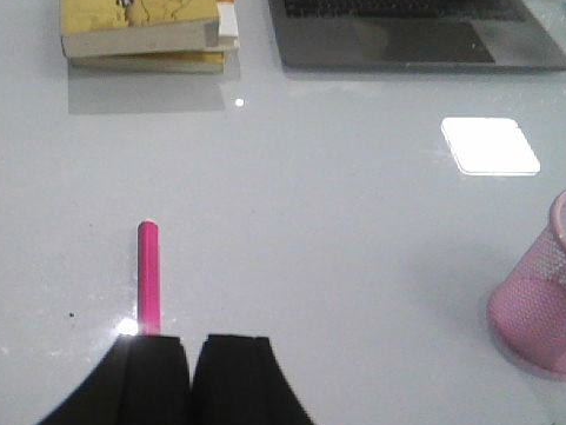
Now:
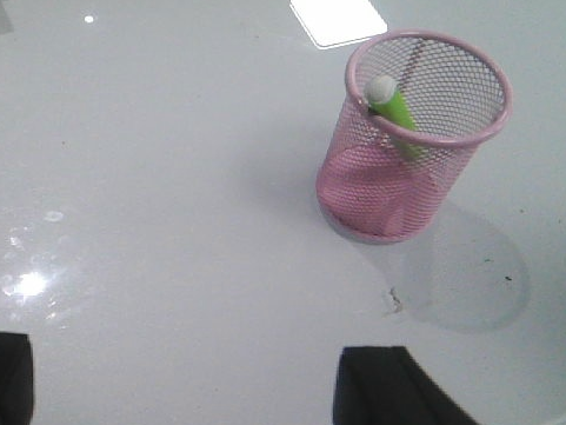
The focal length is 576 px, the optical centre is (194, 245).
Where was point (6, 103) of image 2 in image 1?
[210, 167]
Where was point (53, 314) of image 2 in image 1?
hidden
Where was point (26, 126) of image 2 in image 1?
[223, 191]
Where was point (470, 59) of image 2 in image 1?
out of view
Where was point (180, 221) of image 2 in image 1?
[348, 306]
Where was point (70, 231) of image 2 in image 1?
[246, 288]
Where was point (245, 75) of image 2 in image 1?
[428, 189]
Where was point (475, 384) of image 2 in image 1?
out of view
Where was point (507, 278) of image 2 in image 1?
out of view
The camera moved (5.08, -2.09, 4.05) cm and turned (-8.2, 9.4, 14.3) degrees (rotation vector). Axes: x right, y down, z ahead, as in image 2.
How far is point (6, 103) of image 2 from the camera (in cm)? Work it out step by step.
In image 1: (210, 167)
Lens distortion: small
With the camera's turn undone = (210, 167) rotated by (8.2, -9.4, -14.3) degrees = (84, 90)
Disparity in x = 84 - 6 = 78 px
Pixels from centre = 84 - 194 = -110 px
Depth = (focal length × move right - pixels from centre × move ahead) / disparity = (576 × 5.08 - (-110) × 4.05) / 78 = (2926.08 - (-445.5)) / 78 = 3371.58 / 78 = 43.2 cm
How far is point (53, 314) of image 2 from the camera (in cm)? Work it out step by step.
In image 1: hidden, so can't triangulate
Depth by eye ≈ 34.6 cm
